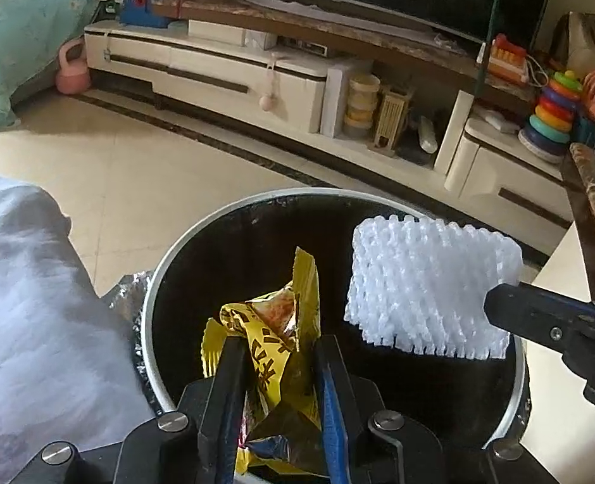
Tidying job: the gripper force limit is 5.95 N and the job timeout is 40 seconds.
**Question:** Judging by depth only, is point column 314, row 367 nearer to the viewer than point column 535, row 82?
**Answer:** Yes

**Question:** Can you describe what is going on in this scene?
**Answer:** A gripper holds a crumpled yellow wrapper over a round, dark bin with a pale rim, and a piece of white foam netting is by another dark gripper part on the right. Behind the bin is a tiled floor and a long, low cream cabinet. Toys and other household items sit on and around the cabinet.

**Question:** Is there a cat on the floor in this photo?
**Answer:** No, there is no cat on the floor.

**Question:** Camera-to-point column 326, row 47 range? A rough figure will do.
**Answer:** Roughly 1.2 metres

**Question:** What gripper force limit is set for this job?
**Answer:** The gripper force limit is 5.95 N.

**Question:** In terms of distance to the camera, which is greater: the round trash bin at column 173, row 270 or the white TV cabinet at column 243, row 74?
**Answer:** The white TV cabinet

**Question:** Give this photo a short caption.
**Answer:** Gripper holding litter over a bin

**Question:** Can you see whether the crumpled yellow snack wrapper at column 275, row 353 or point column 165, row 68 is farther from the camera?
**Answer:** Point column 165, row 68

